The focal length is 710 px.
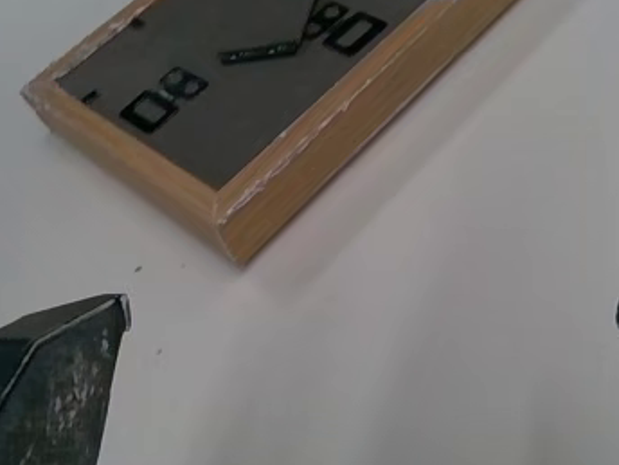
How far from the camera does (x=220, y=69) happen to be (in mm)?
238

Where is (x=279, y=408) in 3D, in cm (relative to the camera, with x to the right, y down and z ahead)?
(-0.7, 4.4, 17.8)

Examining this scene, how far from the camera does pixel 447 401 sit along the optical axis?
0.542 ft

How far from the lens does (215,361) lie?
0.634 feet

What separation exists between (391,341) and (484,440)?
3.6 cm

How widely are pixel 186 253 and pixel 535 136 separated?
11.4 centimetres

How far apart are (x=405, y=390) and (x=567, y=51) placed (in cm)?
13.5

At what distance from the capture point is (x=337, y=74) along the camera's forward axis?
218 millimetres

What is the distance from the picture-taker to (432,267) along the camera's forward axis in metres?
0.19

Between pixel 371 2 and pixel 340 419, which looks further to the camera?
pixel 371 2

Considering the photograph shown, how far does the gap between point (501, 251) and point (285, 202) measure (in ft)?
0.21

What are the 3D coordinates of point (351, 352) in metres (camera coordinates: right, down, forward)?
(0.011, 0.031, 0.182)

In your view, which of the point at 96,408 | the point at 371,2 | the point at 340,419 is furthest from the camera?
the point at 371,2

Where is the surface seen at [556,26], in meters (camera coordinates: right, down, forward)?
(0.086, -0.072, 0.245)

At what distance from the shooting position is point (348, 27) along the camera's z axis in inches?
9.12

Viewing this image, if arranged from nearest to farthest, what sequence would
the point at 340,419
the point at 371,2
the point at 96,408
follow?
the point at 96,408 < the point at 340,419 < the point at 371,2

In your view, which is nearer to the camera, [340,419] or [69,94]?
[340,419]

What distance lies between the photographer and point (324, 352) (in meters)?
0.18

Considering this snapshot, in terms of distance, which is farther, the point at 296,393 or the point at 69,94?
the point at 69,94

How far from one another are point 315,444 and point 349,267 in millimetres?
54

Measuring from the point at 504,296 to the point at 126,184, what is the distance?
13.9 centimetres

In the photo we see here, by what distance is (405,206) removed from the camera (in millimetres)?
212

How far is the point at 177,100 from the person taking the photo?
0.23 meters
